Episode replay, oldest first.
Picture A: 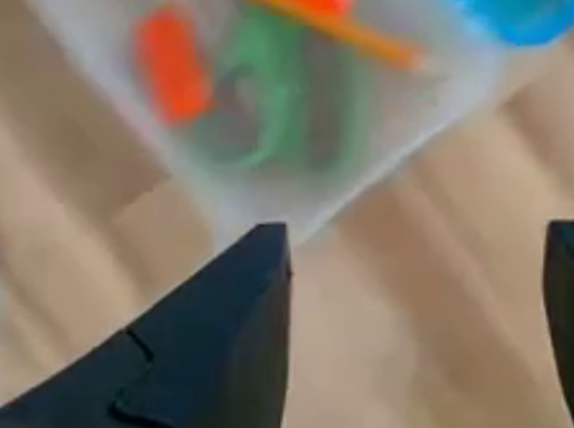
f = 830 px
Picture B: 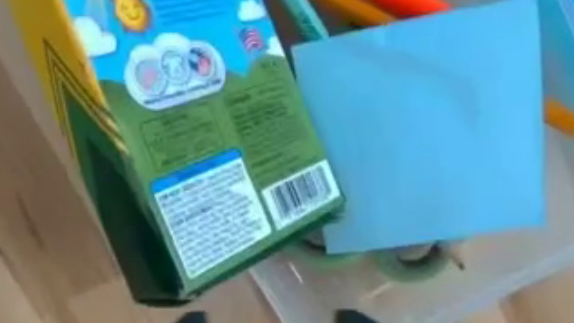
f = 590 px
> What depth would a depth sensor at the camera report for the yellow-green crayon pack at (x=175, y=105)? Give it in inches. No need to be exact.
6 inches
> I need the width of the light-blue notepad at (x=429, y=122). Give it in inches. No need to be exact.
3 inches
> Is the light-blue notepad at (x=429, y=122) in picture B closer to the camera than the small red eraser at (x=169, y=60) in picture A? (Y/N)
Y
